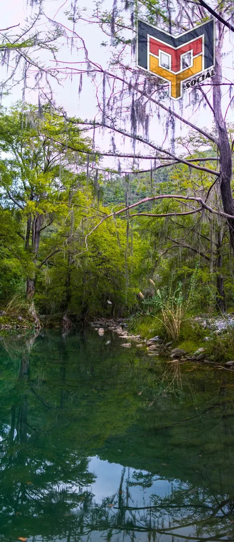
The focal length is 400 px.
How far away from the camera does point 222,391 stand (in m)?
4.71

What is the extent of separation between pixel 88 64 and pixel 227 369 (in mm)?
5491

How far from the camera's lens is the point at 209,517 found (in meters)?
1.98

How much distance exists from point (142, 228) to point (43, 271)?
543 cm

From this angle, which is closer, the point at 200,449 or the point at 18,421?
the point at 200,449

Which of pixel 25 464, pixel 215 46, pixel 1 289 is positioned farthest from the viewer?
pixel 1 289

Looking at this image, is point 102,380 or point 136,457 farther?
point 102,380

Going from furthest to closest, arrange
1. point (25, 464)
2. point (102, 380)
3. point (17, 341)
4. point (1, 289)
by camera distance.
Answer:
point (1, 289), point (17, 341), point (102, 380), point (25, 464)

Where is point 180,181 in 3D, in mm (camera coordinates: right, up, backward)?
(1692, 2405, -10656)

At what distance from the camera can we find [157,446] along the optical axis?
2.90 meters

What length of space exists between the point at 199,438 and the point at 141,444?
46cm

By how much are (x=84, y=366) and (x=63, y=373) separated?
0.79 meters

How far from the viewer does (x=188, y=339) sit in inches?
328

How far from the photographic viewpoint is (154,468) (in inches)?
100.0

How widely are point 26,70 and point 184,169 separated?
589 cm

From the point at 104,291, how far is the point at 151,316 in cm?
772

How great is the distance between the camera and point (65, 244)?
16.3m

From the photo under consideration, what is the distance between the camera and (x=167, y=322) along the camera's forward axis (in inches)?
360

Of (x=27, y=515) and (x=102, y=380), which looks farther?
(x=102, y=380)

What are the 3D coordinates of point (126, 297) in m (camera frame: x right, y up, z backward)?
(0.50, -1.30, -19.94)

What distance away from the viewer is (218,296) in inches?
341

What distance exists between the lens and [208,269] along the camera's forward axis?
34.1 feet

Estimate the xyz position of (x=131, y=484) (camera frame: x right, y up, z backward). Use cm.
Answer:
(8, -126, -234)
